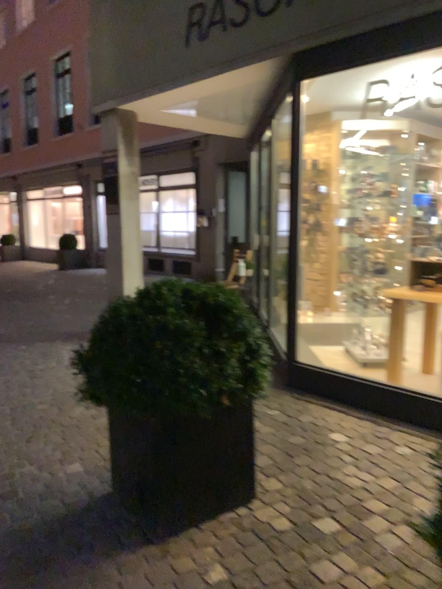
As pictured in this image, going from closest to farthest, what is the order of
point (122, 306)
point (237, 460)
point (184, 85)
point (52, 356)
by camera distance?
point (122, 306)
point (237, 460)
point (184, 85)
point (52, 356)

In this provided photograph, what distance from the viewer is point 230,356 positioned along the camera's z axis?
1.94 metres

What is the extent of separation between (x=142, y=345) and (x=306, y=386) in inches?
82.3

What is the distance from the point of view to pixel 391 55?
296 centimetres

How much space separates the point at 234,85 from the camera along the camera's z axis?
4.12m

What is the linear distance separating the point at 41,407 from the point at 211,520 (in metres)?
1.84

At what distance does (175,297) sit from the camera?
6.77ft

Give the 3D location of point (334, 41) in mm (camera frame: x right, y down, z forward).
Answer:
(733, -1590, 3191)

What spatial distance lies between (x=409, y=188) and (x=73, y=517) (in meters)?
3.36

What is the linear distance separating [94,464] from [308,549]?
1.23m

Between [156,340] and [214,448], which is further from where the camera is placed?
[214,448]

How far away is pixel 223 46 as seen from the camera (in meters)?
3.81

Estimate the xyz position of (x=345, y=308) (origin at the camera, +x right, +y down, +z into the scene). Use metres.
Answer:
(1.13, 0.18, 4.48)

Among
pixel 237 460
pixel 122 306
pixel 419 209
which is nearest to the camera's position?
pixel 122 306

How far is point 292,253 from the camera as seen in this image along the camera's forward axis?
3.57 meters

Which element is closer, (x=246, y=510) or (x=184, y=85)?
(x=246, y=510)

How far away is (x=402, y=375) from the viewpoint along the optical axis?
146 inches

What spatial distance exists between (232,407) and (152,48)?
3.58m

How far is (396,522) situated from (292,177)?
2.34 m

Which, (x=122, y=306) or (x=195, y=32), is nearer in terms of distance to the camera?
(x=122, y=306)

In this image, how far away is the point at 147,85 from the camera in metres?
4.57

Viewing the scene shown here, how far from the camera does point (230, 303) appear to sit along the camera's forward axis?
6.91 ft

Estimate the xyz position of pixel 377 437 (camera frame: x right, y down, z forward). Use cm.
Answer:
(91, 86, 285)
